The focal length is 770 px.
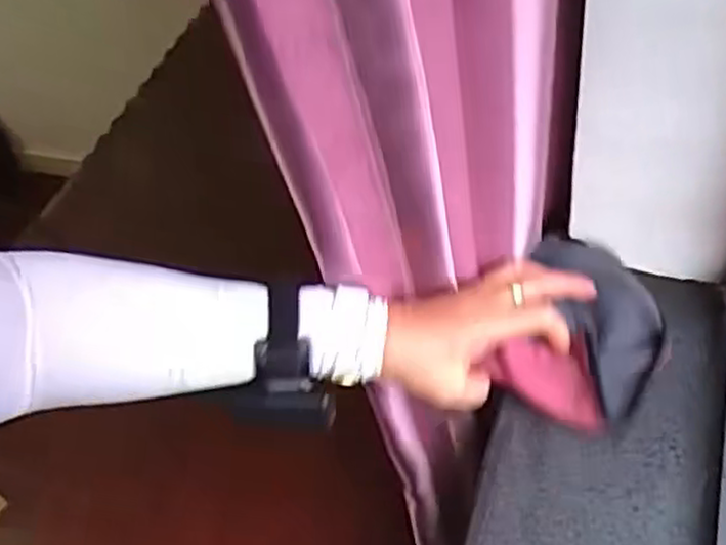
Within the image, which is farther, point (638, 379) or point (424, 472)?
point (424, 472)

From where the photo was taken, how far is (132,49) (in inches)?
71.58

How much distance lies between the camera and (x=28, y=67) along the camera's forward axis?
1.959 meters

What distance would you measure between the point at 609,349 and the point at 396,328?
0.151 m

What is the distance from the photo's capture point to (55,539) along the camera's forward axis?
68.7 centimetres

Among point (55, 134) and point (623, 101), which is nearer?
point (623, 101)

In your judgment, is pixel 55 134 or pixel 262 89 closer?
pixel 262 89

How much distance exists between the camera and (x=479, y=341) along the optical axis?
502 millimetres

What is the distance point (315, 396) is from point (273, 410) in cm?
3.2

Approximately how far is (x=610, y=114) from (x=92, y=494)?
538 millimetres

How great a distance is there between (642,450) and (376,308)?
19.6 centimetres

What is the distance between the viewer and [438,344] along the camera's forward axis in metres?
0.499

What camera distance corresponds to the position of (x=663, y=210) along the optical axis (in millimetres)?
551

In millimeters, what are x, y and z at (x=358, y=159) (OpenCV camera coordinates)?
(-2, -60, 409)

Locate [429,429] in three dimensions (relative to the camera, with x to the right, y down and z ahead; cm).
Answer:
(5.3, 12.4, 61.0)

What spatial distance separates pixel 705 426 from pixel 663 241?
0.141m

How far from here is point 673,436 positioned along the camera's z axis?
0.494 m

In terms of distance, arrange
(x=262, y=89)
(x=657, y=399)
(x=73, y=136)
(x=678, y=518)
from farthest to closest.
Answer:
(x=73, y=136) → (x=657, y=399) → (x=678, y=518) → (x=262, y=89)

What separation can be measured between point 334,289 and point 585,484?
20.5 centimetres

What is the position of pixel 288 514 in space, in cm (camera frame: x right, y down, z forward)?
(-6.7, 21.9, 70.2)

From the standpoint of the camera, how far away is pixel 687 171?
525mm

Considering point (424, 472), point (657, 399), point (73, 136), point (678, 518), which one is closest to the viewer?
point (678, 518)

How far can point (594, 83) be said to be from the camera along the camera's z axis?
508mm
